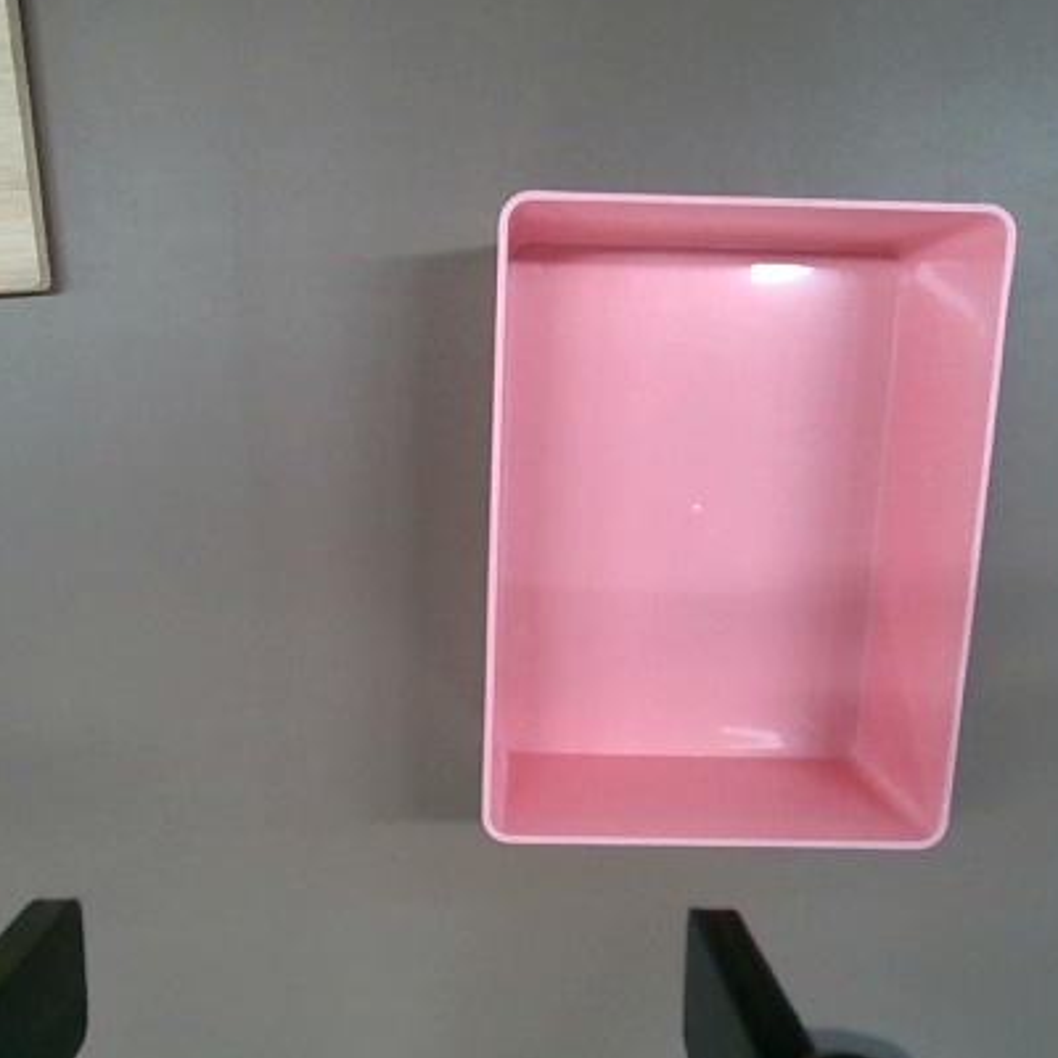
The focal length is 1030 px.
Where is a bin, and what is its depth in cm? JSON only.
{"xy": [945, 525], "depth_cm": 52.3}
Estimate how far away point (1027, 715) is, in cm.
61.6
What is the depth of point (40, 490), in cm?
59.3
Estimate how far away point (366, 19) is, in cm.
54.7
